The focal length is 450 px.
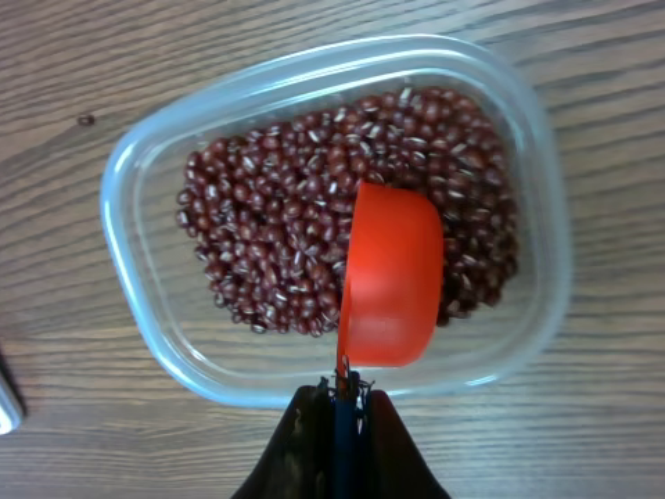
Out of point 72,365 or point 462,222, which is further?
point 72,365

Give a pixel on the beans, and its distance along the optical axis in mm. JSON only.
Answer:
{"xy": [279, 236], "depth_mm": 185}

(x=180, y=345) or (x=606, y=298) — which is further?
(x=180, y=345)

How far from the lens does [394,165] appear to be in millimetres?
165

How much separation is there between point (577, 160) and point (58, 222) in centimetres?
27.6

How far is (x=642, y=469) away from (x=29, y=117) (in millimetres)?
372

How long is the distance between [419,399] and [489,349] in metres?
0.048

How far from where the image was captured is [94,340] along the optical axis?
0.287m

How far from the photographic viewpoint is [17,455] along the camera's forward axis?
1.113 ft

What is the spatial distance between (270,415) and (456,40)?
0.222m

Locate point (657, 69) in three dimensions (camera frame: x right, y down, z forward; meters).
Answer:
(0.129, -0.071, 0.170)

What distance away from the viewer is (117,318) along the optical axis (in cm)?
27.7

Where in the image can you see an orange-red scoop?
[391, 279]

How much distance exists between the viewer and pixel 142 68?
0.744 feet

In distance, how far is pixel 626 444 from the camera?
217 mm

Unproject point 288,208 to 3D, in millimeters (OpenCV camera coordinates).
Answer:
(-17, -16, 180)

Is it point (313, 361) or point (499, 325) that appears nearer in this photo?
point (499, 325)

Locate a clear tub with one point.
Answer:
(112, 182)

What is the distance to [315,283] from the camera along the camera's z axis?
18.8 centimetres

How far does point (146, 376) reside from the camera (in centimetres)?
28.5
